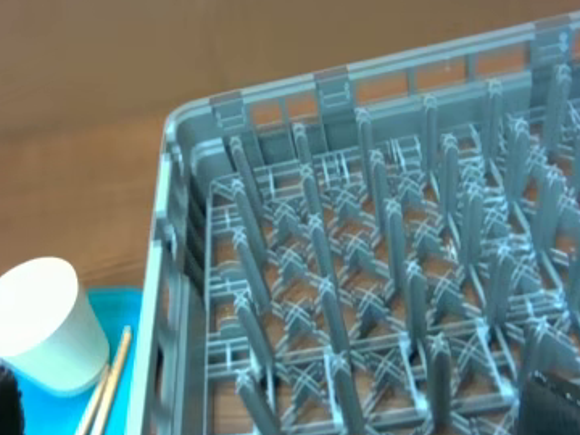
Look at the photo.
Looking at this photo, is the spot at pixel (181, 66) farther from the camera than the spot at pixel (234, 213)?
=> yep
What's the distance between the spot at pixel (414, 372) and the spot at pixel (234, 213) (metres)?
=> Just about 0.220 meters.
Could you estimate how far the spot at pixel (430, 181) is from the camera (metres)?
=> 0.473 meters from the camera.
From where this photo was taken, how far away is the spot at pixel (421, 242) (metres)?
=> 0.421 meters from the camera.
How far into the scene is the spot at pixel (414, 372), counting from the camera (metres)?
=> 0.349 meters or so.
